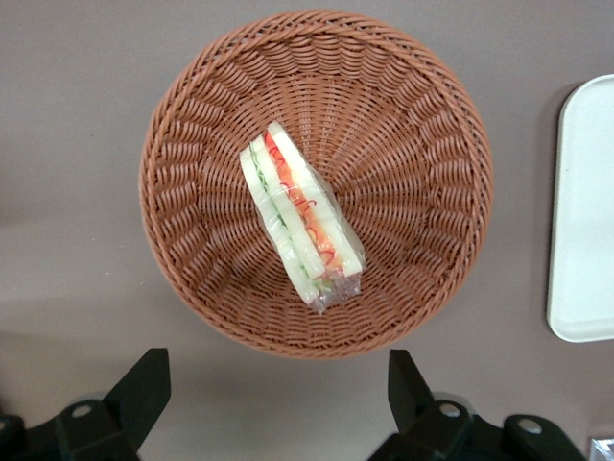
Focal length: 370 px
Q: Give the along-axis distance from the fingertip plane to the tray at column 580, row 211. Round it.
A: 0.21 m
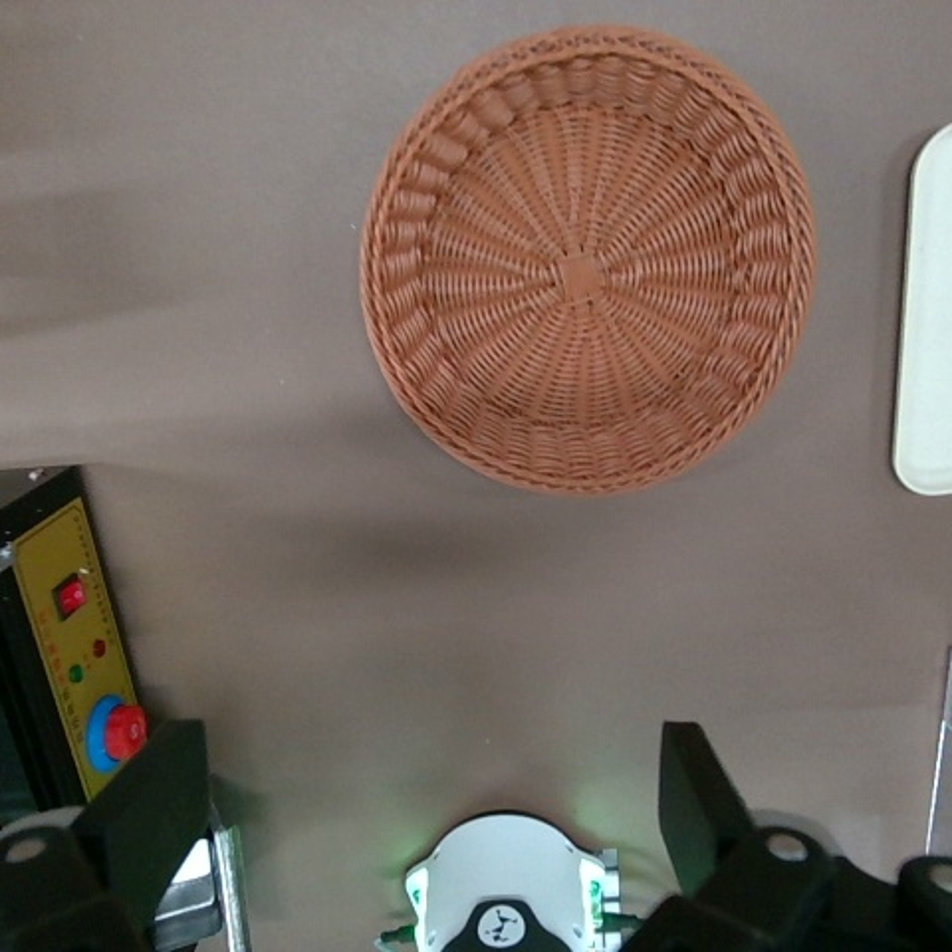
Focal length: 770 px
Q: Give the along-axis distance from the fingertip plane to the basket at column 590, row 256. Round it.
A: 0.40 m
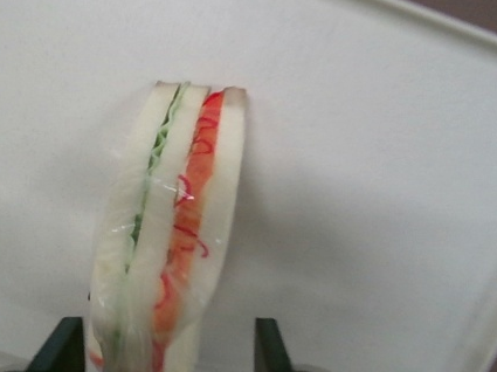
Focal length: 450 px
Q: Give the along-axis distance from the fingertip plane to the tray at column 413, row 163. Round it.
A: 0.08 m
